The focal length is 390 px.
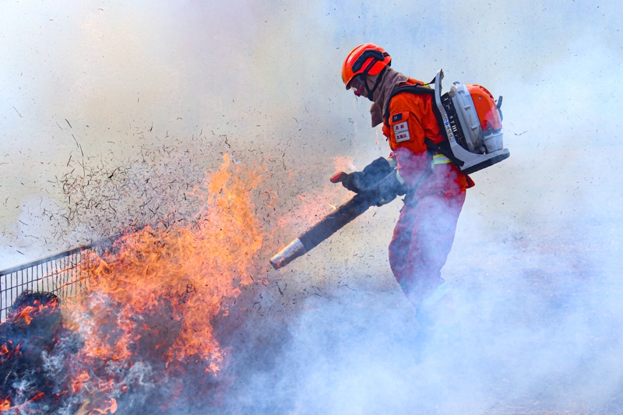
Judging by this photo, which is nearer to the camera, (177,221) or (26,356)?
(26,356)

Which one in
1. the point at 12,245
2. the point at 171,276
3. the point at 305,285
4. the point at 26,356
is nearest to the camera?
the point at 26,356

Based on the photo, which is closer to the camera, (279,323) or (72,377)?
(72,377)

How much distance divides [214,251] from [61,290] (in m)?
1.62

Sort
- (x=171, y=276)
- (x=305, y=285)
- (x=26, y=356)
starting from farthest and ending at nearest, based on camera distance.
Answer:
(x=305, y=285)
(x=171, y=276)
(x=26, y=356)

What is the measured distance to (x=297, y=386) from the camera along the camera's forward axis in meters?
3.27

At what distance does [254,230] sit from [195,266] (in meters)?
0.77

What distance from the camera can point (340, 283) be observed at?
5016 millimetres

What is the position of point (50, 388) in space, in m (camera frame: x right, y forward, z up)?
(-2.11, 3.16, -1.46)

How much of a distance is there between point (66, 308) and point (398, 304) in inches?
132

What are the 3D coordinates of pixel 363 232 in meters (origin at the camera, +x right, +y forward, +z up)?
(0.81, 6.14, -0.39)

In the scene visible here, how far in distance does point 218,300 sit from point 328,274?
5.32 feet

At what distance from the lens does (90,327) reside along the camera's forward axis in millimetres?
3680

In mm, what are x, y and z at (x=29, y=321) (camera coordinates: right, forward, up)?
(-2441, 3393, -986)

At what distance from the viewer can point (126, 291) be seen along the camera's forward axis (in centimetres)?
392

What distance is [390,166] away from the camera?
357 cm

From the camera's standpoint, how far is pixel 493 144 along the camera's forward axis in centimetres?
324

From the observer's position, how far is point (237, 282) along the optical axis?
4.52 m

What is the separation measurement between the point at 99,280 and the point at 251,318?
62.9 inches

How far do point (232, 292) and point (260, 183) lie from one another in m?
1.91

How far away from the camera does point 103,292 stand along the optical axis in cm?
387

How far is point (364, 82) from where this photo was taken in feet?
11.8

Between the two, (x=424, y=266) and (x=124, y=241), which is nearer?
(x=424, y=266)
